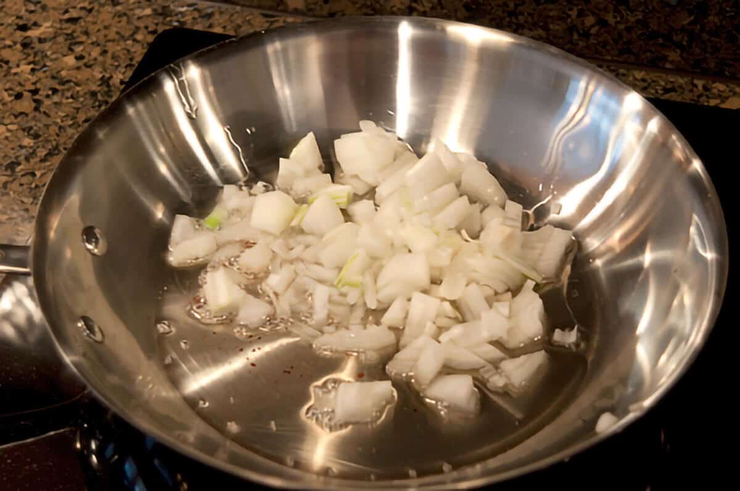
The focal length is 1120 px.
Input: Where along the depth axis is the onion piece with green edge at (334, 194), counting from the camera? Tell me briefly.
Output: It's 44.8 cm away.
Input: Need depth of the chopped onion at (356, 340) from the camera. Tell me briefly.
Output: It's 40.2 cm away.
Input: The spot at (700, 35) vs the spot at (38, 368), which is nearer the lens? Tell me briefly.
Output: The spot at (38, 368) is closer.
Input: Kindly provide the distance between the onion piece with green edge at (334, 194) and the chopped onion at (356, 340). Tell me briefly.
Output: I'd say 7.2 cm.
